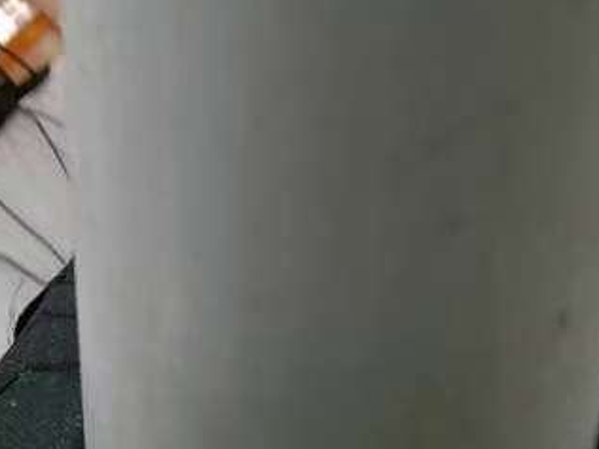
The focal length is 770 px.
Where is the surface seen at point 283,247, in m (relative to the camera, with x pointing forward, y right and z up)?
(0.051, -0.001, -0.001)

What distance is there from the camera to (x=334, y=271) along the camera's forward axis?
2.03 inches

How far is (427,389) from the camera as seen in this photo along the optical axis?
2.18 inches

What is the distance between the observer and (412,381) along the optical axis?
0.055m

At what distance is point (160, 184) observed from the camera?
5.2 cm

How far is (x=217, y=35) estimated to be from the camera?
4.7 cm

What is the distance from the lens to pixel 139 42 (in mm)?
49

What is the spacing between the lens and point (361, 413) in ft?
0.182

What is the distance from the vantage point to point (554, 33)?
0.048 m

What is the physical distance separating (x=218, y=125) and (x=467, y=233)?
18mm

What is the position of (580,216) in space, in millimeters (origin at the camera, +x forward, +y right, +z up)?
(54, 19, 1)

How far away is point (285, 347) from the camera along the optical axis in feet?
0.176

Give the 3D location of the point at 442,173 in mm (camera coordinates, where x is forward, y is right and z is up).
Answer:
(50, 9, 3)

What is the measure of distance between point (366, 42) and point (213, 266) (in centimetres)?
1.8

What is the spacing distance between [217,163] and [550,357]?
0.091ft

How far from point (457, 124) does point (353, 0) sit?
1.0 cm
